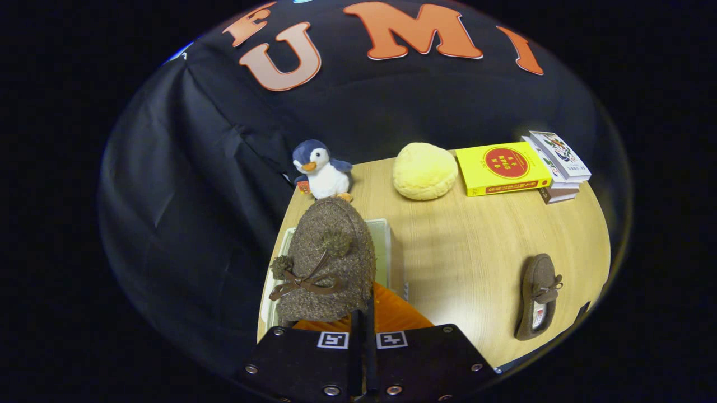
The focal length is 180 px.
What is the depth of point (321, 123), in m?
0.65
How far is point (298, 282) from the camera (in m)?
0.11
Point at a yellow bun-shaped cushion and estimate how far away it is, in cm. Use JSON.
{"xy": [424, 165], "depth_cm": 40.3}
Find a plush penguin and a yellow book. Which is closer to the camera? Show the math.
Plush penguin: pixel (327, 171), depth ≈ 50.2 cm
Yellow book: pixel (501, 167), depth ≈ 39.6 cm
Depths: 39.6 < 50.2
Closer to the camera: yellow book
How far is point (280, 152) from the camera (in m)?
0.82
